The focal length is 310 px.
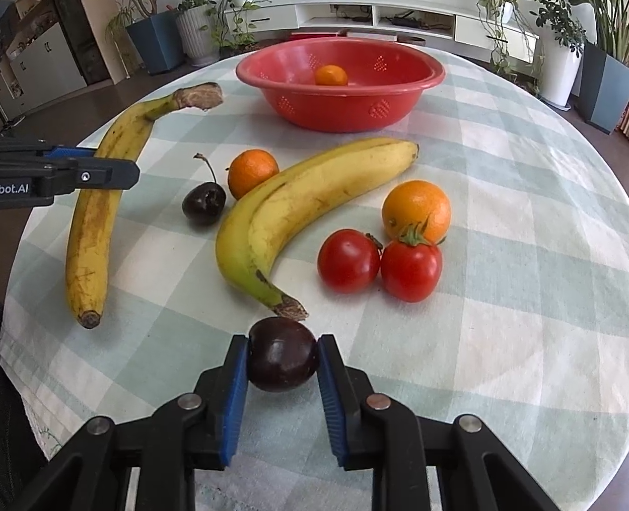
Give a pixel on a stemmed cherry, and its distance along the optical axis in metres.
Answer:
(205, 204), 0.185 metres

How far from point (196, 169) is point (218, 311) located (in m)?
0.142

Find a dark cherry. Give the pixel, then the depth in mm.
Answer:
(281, 352), 104 mm

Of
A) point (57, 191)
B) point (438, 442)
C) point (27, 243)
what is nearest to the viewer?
point (438, 442)

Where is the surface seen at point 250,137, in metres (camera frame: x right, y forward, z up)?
(-0.057, 0.264, 0.109)

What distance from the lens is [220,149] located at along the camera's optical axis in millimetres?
255

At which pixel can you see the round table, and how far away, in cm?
(532, 218), 17.9 cm

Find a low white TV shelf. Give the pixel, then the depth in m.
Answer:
[381, 14], 1.544 m

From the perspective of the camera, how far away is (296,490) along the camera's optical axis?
0.097m

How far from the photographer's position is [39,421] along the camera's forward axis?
0.103 metres

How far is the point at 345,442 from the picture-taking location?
65 millimetres

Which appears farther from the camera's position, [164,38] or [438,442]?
[164,38]

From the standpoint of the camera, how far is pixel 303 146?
0.244 metres

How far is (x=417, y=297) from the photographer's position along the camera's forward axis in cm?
14.0

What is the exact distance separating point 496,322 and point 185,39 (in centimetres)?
247.8

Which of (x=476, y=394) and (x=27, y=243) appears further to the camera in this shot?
(x=27, y=243)

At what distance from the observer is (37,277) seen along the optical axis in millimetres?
180

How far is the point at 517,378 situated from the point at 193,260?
0.638 ft

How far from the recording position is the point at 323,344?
106mm

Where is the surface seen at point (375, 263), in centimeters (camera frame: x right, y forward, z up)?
(3.0, 14.7, -0.4)

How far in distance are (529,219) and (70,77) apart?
3.838 meters
